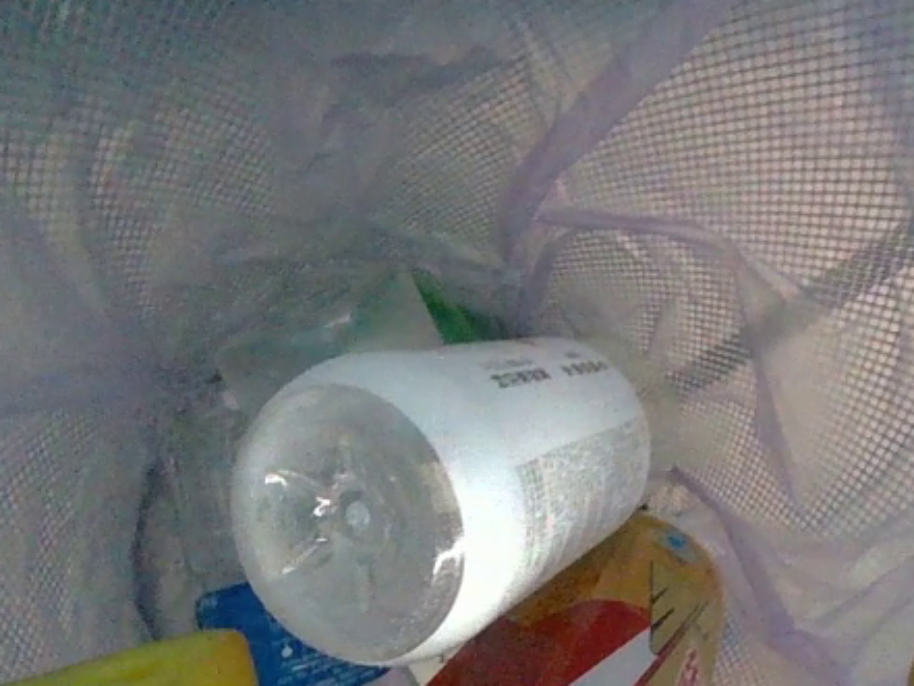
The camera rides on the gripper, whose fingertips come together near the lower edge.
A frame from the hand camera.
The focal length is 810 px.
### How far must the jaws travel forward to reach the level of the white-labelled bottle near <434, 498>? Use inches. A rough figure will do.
2 in

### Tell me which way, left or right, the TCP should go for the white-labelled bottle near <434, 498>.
Left

